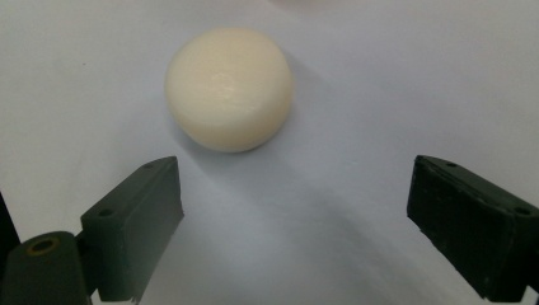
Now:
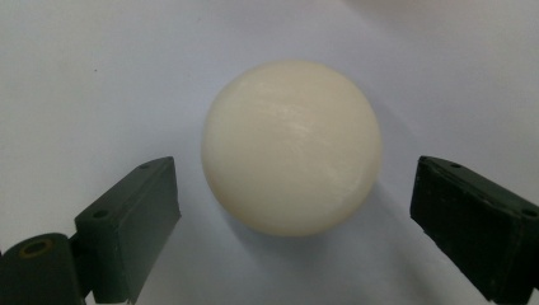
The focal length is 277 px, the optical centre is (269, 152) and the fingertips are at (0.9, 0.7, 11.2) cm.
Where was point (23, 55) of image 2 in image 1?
[22, 57]
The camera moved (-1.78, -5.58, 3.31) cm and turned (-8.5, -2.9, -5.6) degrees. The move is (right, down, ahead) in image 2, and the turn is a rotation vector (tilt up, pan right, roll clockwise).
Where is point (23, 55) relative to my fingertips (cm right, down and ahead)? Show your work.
In image 1: (22, 57)
Lens distortion: small
Without the rotation = (22, 57) rotated by (8.5, 2.9, 5.6) degrees = (43, -11)
Parallax in y = -11 - 55 = -66 px
Pixels from centre = -11 - 152 = -163 px
Depth = (focal length * move down - pixels from centre * move ahead) / parallax = (277 * (-5.58) - (-163) * 3.31) / (-66) = (-1545.66 - (-539.53)) / (-66) = -1006.13 / (-66) = 15.2 cm
Right of the camera = (x - centre x) * depth / focal length = (23 - 269) * 15.2 / 277 = -13.5 cm
Down from the camera = (y - centre y) * depth / focal length = (55 - 152) * 15.2 / 277 = -5.3 cm
From the fingertips = (right, down, depth) - fingertips = (-13.5, -5.3, 15.2) - (0.9, 0.7, 11.2) = (-14.4, -6.0, 4.0) cm
Between the fingers? no
